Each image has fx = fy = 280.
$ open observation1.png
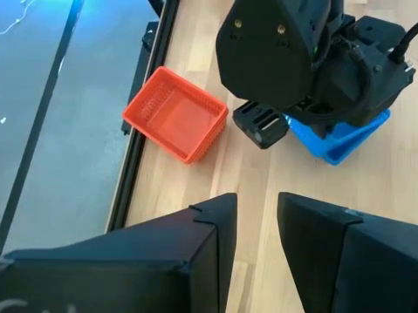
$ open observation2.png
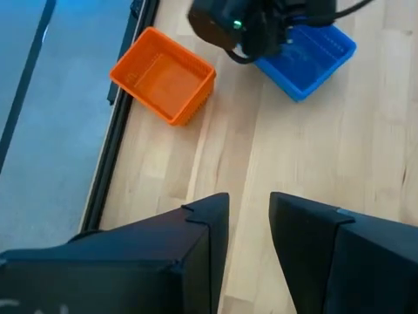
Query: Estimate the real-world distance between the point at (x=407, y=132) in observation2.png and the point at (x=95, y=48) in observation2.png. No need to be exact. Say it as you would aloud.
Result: one hundred sixty-seven centimetres
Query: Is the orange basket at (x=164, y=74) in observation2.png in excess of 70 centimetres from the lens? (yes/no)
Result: no
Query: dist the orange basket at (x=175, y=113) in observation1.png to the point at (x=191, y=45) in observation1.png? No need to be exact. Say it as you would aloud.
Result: seventeen centimetres
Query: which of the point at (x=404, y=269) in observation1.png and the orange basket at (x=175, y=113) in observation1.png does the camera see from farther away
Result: the orange basket at (x=175, y=113) in observation1.png
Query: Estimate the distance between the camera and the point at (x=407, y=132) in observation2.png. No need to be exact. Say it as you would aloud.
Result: forty-three centimetres
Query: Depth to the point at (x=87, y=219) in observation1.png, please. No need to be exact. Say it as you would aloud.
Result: one hundred forty-four centimetres
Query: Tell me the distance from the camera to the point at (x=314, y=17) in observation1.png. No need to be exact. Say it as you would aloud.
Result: sixteen centimetres
